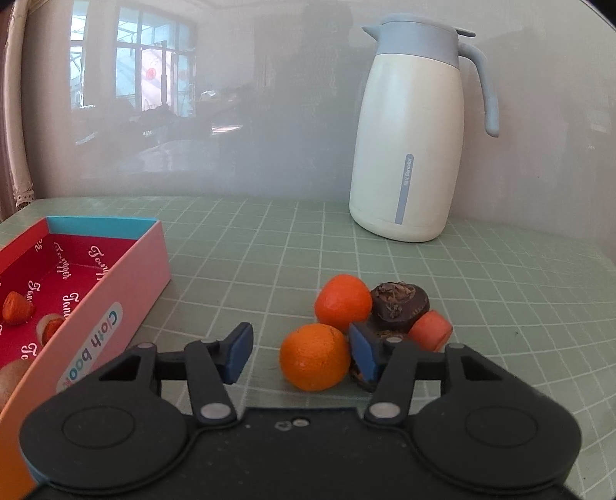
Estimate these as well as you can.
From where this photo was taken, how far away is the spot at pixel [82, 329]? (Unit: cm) Its depth is about 12.0 centimetres.
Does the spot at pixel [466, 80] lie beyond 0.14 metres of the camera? yes
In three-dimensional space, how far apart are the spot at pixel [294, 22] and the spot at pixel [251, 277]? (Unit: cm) About 35.6 centimetres apart.
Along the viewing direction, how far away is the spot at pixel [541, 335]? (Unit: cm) About 18.4 centimetres from the camera.
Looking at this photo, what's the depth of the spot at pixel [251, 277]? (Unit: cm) Depth: 25.1 centimetres.
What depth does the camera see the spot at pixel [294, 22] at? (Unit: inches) Its depth is about 11.8 inches.
